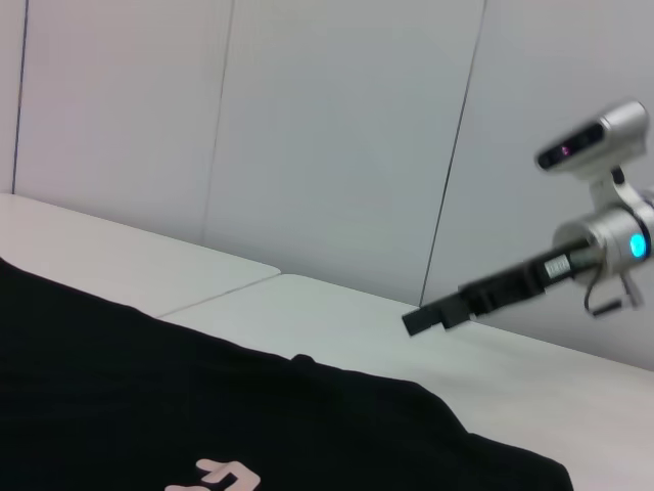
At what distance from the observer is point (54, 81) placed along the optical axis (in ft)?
3.29

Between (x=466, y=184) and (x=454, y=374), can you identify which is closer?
(x=454, y=374)

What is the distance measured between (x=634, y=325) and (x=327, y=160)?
447mm

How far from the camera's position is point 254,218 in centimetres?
92.8

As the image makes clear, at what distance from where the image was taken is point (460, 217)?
82.7 centimetres

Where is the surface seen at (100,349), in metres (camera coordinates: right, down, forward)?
(-0.187, 0.086, 0.536)

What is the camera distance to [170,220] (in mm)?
976

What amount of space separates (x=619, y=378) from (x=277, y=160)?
20.50 inches

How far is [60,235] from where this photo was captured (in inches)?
34.45

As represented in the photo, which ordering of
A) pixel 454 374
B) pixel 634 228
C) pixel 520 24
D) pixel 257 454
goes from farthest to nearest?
pixel 520 24 → pixel 454 374 → pixel 634 228 → pixel 257 454

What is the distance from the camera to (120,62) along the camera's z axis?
96.0 centimetres

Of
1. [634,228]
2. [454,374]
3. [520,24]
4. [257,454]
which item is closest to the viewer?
[257,454]

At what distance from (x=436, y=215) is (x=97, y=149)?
0.55 meters

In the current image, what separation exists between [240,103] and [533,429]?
1.966 feet

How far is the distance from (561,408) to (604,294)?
0.806ft

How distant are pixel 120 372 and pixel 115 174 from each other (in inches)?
22.35

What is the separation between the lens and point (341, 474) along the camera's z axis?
0.41 meters

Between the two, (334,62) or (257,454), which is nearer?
(257,454)

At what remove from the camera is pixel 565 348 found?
781 millimetres

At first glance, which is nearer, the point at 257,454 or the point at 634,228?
the point at 257,454

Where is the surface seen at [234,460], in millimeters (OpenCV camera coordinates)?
(-55, 137, 405)

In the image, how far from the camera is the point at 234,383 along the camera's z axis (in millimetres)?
506

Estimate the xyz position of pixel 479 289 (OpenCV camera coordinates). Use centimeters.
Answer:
(13.6, 3.5, 53.0)
